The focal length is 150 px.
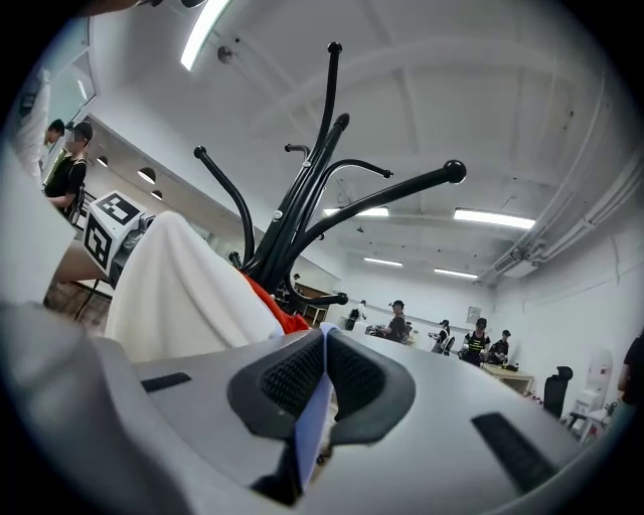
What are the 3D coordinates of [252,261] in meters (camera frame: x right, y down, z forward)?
(-0.090, 0.004, 0.173)

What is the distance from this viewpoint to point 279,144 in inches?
96.31

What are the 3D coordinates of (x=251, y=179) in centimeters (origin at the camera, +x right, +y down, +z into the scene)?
(-157.9, -163.2, 280.5)

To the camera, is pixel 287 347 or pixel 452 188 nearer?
pixel 287 347

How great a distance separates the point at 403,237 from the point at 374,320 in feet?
9.75

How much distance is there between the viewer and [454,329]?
3683mm

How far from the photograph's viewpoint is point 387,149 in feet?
6.53

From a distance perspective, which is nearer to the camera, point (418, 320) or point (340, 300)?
point (340, 300)

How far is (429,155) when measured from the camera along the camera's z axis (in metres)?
1.78

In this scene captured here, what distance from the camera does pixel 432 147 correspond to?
64.86 inches

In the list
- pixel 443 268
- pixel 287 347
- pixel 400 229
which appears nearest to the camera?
pixel 287 347

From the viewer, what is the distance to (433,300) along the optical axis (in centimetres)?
429.0

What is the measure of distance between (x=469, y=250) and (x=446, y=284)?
157.3cm

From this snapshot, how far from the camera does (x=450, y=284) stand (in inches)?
163.17

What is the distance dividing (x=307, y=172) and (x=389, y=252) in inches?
199.06

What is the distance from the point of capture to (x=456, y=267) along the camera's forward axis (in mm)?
3860

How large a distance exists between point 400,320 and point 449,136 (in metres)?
2.94

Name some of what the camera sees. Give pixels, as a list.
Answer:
- white ceiling [453,112]
